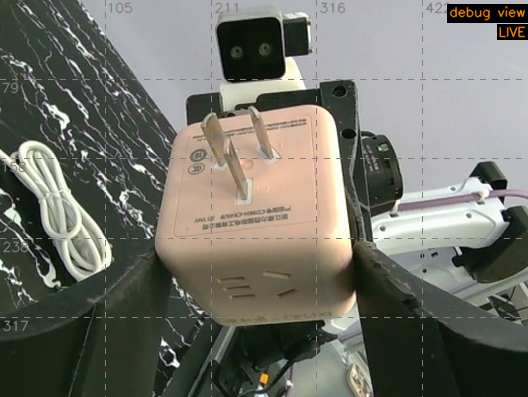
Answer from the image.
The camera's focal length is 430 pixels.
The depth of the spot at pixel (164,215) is 5.1 inches.
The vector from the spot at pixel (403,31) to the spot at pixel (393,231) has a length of 18.9 inches.
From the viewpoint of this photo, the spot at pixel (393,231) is 15.7 inches away.
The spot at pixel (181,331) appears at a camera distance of 22.1 inches.
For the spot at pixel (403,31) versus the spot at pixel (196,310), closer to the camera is the spot at pixel (196,310).
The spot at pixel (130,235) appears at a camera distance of 22.6 inches.
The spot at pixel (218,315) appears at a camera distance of 5.9 inches.
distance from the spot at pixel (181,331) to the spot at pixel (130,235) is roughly 5.7 inches
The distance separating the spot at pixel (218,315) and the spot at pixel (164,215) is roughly 1.7 inches.
